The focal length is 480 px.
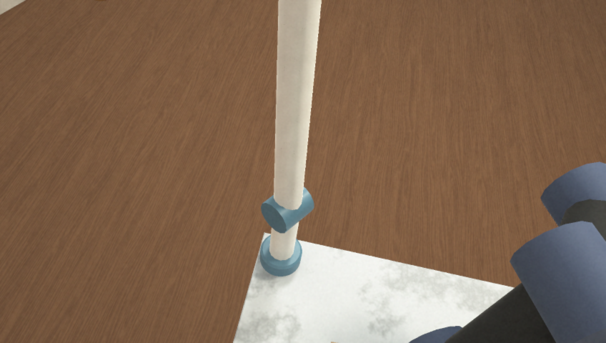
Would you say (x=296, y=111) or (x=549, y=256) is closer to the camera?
(x=549, y=256)

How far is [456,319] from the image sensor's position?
85.2 centimetres

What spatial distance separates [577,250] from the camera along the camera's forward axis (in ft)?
1.534

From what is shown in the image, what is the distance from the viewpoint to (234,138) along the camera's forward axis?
7.237 ft

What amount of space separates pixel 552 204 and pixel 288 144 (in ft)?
1.164

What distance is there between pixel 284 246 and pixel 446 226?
137.1 centimetres

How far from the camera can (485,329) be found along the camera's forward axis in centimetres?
56.4

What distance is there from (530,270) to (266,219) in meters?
0.399

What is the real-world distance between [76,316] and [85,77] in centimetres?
123.3

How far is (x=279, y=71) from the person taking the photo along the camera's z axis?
1.810 feet

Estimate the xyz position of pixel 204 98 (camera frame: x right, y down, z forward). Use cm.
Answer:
(-48.0, -35.4, 234.7)

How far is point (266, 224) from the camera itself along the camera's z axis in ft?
6.340

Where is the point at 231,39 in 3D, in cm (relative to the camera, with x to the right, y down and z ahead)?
(-39.4, -73.1, 266.4)

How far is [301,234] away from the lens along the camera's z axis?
1.922 metres

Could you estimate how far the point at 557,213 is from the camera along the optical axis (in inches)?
24.56

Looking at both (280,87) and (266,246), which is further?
(266,246)

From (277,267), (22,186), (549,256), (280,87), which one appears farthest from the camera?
(22,186)

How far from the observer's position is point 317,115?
2.359 metres

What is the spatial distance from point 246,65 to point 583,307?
2.274m

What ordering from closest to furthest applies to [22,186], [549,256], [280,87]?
[549,256]
[280,87]
[22,186]

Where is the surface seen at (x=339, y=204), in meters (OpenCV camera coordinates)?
(0.156, 0.141, 2.033)

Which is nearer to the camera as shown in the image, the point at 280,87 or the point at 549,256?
the point at 549,256

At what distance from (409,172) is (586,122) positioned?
3.627 ft
